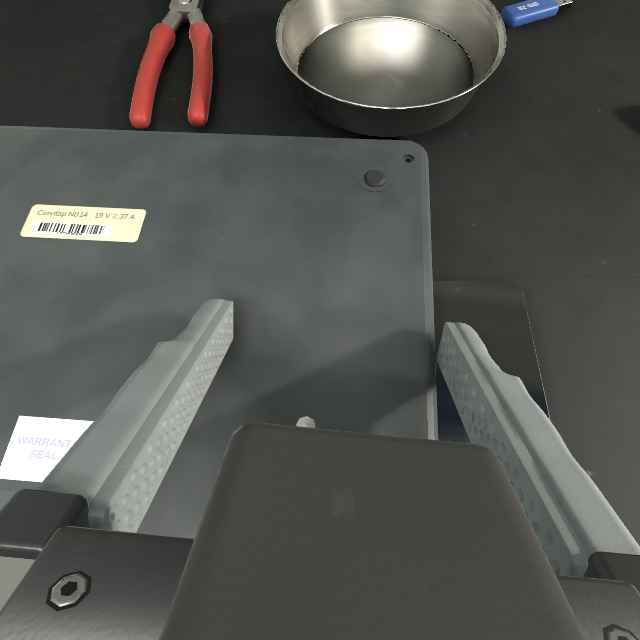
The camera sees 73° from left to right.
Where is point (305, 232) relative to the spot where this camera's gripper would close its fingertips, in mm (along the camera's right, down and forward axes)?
(-13, -43, 24)

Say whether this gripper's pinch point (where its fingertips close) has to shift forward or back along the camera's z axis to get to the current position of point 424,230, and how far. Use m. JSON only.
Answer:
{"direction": "forward", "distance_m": 0.024}

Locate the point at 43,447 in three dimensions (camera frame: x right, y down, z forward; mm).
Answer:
(-100, 46, 156)

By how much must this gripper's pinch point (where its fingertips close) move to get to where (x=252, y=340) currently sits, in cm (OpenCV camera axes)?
(-3.4, 0.4, 0.3)

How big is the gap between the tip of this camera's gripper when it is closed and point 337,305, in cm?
1.3

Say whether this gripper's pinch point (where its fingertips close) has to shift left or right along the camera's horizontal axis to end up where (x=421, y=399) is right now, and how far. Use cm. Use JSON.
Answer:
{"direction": "right", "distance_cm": 3.1}

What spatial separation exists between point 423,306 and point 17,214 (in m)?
0.191

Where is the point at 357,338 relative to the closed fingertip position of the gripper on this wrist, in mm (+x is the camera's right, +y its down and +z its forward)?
(8, 3, 2)

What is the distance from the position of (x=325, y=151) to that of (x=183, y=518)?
0.172 m

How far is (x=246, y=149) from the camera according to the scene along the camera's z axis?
21.5 centimetres

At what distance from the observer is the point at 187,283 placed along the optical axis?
183mm

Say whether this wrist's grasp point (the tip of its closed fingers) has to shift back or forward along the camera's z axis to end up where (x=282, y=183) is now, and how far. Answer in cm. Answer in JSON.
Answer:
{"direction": "forward", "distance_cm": 3.7}

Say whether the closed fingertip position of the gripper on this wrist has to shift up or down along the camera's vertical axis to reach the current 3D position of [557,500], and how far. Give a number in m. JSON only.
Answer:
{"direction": "down", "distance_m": 0.032}

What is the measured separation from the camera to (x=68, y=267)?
18.8cm

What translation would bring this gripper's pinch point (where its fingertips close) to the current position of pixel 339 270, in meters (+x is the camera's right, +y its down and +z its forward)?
(0.002, -0.025, 0.016)

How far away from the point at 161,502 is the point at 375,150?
180 mm

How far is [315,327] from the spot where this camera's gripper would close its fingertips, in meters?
0.010

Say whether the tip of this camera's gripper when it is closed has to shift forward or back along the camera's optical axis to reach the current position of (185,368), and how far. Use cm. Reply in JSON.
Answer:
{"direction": "back", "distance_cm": 5.0}

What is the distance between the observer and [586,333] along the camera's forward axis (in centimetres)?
23.4

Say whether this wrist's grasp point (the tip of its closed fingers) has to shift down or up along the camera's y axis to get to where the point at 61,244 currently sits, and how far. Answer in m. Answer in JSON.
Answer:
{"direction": "up", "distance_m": 0.038}
